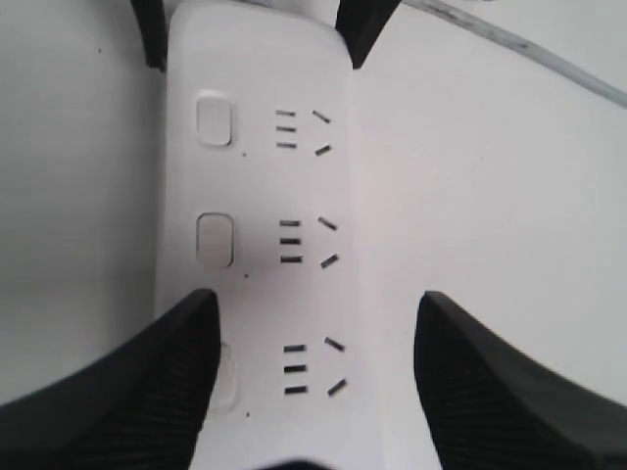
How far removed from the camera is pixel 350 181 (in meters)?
0.18

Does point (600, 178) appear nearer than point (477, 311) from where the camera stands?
No

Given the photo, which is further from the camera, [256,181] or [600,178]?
[600,178]

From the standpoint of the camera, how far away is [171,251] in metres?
0.15

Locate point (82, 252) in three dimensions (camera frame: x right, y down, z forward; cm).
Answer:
(-7.8, 1.3, 16.5)

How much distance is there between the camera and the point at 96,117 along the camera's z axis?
176 mm

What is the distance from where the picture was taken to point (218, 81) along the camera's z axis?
167mm

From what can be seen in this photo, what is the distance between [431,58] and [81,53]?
158mm

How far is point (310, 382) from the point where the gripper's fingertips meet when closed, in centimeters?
4.2

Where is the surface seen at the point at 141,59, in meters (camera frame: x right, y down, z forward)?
(-0.066, -0.059, 0.187)

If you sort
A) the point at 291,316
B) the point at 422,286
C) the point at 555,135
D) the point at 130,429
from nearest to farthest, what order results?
1. the point at 130,429
2. the point at 291,316
3. the point at 422,286
4. the point at 555,135

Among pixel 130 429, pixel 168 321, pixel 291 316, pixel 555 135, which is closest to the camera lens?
pixel 130 429

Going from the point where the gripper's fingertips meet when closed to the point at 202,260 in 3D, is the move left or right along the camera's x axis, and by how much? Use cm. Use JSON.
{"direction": "left", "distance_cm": 3.6}

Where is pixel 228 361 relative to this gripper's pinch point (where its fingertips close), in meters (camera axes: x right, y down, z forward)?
(-0.027, 0.012, 0.028)

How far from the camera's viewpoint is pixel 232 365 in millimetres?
149

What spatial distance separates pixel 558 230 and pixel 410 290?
9.5 cm

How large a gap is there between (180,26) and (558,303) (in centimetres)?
21.0

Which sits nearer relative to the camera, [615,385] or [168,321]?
[168,321]

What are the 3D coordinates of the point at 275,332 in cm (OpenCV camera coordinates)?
(-1.2, 3.8, 15.6)

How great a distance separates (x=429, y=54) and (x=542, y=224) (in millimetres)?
103

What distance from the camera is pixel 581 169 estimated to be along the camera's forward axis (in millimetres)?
264

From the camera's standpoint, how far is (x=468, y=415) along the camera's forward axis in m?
0.09

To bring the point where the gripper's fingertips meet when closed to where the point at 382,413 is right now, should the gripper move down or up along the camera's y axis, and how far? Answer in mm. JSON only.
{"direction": "down", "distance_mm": 45}

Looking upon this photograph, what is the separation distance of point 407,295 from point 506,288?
0.178 ft

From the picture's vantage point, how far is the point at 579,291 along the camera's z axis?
244mm

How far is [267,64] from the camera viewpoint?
17.5cm

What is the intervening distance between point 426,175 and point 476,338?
141 mm
